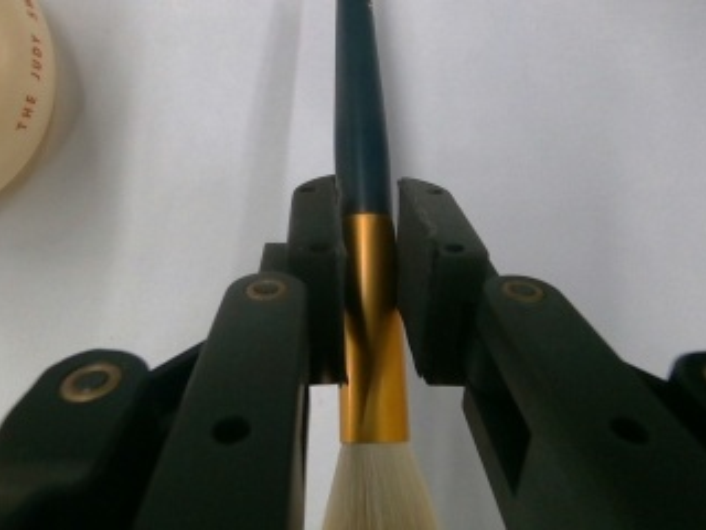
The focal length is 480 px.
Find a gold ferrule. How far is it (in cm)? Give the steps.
Position in the image: (373, 391)
Edge pixels: (373, 215), (373, 442)
Size in pixels = 442 − 215 = 227 px
Physical size ≈ 4.9 cm
Distance = focal length × physical size / size in pixels = 480 × 4.9 / 227 = 10.4 cm
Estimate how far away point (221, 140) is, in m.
0.173
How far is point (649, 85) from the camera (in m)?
0.171
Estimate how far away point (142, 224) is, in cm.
17.4
